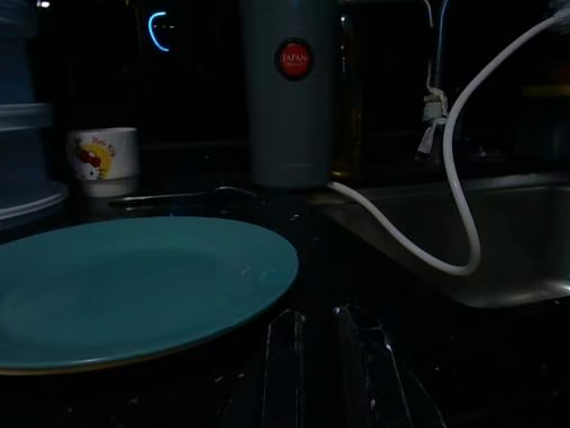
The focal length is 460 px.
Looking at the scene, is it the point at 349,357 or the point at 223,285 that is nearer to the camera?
the point at 349,357

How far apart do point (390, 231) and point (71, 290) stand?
0.438 m

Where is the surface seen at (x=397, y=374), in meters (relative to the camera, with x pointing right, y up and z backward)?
(0.019, -0.028, -0.077)

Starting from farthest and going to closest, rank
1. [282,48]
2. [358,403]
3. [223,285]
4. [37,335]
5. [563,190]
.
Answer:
[563,190], [282,48], [223,285], [37,335], [358,403]

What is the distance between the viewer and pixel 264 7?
548 millimetres

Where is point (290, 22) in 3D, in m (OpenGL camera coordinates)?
(0.006, 0.225, -0.545)

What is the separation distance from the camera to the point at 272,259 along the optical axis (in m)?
0.300

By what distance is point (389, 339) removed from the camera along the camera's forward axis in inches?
3.39

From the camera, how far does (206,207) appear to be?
1.706 ft

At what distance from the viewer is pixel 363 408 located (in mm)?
72

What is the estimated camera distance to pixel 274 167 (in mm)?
598

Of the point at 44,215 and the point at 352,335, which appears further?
the point at 44,215

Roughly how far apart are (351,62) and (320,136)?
0.126 m

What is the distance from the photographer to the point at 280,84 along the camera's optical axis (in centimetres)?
56.6

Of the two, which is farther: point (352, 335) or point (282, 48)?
point (282, 48)

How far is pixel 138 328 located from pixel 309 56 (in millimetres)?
417

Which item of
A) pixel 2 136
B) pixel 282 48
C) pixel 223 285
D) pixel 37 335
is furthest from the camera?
pixel 282 48

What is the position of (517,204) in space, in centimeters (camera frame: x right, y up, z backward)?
(36.9, 1.5, -72.1)

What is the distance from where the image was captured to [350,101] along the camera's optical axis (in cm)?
65.2

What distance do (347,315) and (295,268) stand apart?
17.4 centimetres

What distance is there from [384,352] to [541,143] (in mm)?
832

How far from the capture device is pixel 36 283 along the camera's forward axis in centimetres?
30.6

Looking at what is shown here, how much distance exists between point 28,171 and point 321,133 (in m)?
0.362
